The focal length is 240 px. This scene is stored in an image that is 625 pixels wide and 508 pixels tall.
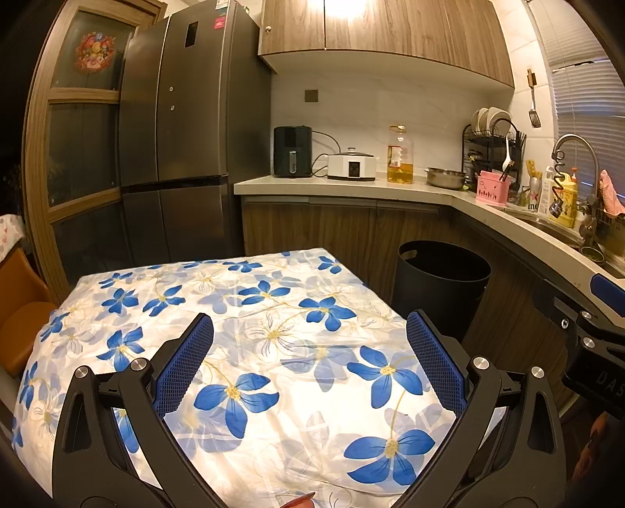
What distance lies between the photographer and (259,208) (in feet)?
3.470

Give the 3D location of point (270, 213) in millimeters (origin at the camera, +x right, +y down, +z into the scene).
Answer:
(-179, -160, 1058)

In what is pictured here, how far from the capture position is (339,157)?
1.153m

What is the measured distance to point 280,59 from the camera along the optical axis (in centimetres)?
104.0

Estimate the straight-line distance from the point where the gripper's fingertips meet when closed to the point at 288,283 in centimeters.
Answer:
38.0

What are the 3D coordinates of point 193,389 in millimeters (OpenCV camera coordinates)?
(-144, 173, 230)

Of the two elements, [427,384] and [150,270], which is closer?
[427,384]

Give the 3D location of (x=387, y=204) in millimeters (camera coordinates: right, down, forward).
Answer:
(330, -191, 969)

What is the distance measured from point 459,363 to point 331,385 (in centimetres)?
23.8

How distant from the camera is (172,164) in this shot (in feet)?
2.932

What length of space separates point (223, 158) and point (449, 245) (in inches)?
34.85

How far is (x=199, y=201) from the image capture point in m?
0.944

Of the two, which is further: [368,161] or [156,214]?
[368,161]

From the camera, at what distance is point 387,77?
1188mm

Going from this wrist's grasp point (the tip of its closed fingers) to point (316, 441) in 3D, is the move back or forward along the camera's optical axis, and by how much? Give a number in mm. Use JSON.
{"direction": "forward", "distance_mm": 62}

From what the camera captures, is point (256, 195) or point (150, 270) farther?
point (256, 195)

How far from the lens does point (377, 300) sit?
0.465m

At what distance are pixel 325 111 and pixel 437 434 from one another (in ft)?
5.221

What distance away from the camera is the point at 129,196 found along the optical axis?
3.260 feet

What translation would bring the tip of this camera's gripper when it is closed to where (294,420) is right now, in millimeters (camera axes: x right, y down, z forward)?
(-17, 157, 85)

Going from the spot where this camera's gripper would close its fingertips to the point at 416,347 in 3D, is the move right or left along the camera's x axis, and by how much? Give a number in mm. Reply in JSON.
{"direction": "right", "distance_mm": 50}

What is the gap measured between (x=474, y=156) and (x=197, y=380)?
169.5cm

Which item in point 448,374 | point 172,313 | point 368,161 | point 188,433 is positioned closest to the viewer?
point 448,374

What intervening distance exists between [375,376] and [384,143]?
4.669 feet

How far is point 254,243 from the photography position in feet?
3.692

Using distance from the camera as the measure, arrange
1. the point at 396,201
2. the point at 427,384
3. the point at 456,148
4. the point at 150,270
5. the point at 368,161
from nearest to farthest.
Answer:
the point at 427,384 < the point at 150,270 < the point at 396,201 < the point at 368,161 < the point at 456,148

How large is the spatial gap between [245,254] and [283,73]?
1.215m
